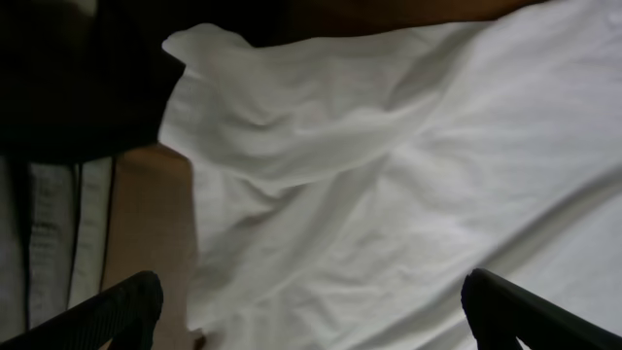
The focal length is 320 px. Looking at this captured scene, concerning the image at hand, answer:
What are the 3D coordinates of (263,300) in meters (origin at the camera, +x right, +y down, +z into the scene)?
(-0.037, 0.092, 0.231)

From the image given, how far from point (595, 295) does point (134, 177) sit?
37.2 cm

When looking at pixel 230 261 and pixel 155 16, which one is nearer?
pixel 155 16

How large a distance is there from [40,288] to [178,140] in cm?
12.7

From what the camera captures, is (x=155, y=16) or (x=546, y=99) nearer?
(x=155, y=16)

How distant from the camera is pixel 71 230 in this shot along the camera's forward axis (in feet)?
0.647

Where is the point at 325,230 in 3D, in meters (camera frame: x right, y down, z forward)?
(0.008, 0.040, 0.227)

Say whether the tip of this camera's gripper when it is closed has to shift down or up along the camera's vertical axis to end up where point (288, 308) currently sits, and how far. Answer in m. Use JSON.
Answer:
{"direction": "down", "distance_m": 0.066}

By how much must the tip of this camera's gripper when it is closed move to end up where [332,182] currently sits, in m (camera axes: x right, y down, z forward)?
(0.014, -0.029, 0.126)

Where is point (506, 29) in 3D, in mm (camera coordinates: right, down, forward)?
(131, -99, 212)

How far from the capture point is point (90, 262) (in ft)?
0.680

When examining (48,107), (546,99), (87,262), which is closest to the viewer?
(48,107)

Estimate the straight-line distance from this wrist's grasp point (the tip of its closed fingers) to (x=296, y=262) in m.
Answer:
0.135

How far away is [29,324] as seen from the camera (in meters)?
0.197

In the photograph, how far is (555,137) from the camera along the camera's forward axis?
23.7 centimetres

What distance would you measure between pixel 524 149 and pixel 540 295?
0.125 metres

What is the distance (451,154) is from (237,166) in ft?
0.498

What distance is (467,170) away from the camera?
0.762 feet

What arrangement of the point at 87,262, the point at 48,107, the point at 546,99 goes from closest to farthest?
the point at 48,107 → the point at 87,262 → the point at 546,99

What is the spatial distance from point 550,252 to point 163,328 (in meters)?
0.304

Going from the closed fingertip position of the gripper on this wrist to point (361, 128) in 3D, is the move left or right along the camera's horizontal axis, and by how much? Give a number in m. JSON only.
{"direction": "right", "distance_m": 0.033}

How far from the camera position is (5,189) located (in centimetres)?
17.4

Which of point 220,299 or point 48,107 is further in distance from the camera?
point 220,299

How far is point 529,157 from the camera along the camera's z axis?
237 mm

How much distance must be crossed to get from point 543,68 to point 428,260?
163 mm

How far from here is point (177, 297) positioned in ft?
0.737

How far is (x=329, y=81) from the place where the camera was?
0.674 feet
